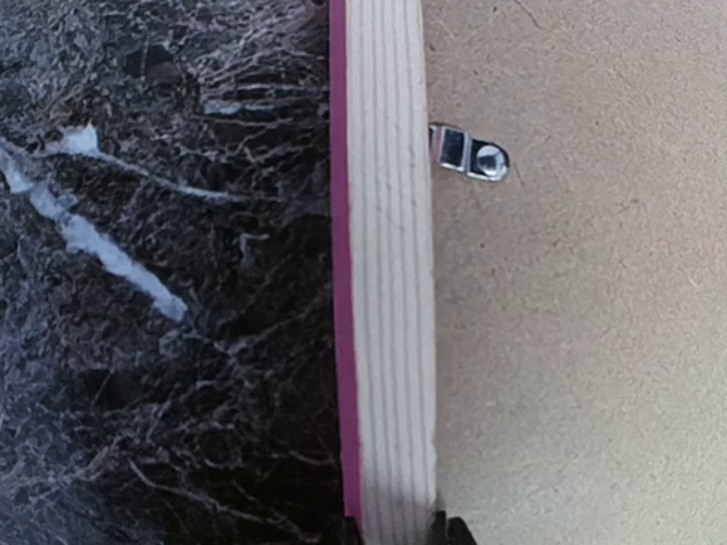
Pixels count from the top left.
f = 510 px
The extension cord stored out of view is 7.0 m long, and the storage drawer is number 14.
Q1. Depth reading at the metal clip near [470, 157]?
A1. around 3.9 inches

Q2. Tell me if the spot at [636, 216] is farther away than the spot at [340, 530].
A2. yes

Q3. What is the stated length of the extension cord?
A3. 7.0 m

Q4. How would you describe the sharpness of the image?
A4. Slightly soft and grainy

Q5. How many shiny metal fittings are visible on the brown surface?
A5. There is one shiny metal fitting visible.

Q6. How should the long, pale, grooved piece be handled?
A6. It should be gripped firmly across its narrow width and kept level so that it does not twist or slip.

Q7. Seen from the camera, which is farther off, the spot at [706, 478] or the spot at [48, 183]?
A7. the spot at [706, 478]

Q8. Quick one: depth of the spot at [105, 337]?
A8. around 3.7 inches

